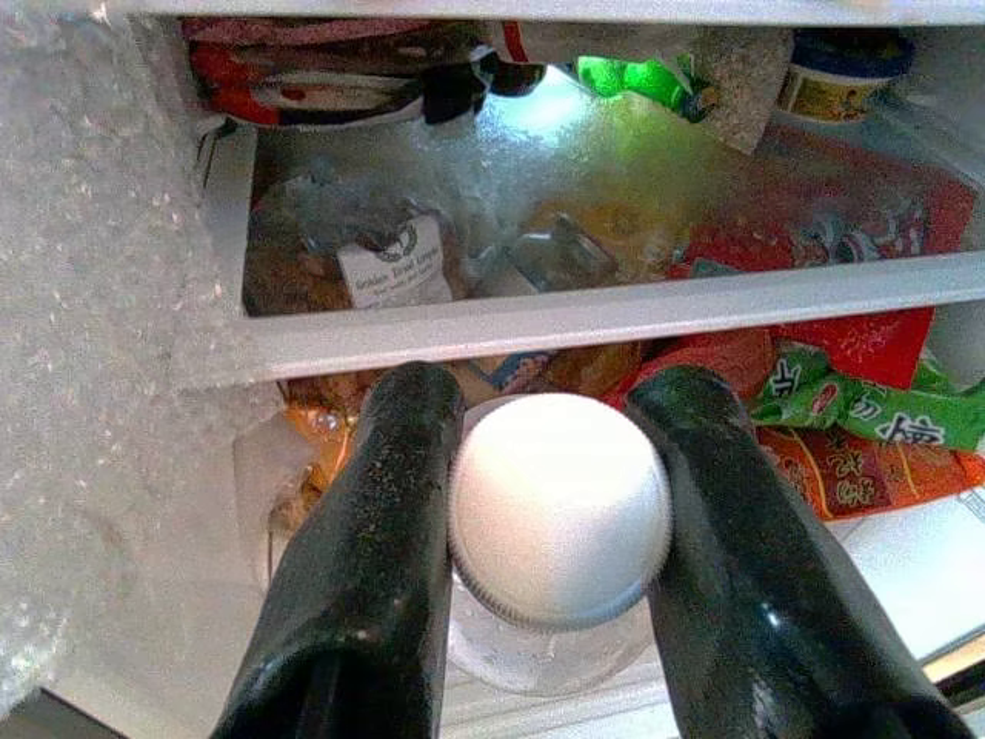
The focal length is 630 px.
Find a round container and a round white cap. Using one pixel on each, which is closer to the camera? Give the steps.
Round container: pixel (836, 70), depth ≈ 45.2 cm
Round white cap: pixel (559, 501), depth ≈ 7.6 cm
Compare the depths: 7.6 < 45.2
Closer: round white cap
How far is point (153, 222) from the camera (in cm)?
19.9
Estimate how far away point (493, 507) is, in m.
0.077
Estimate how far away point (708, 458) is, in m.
0.074
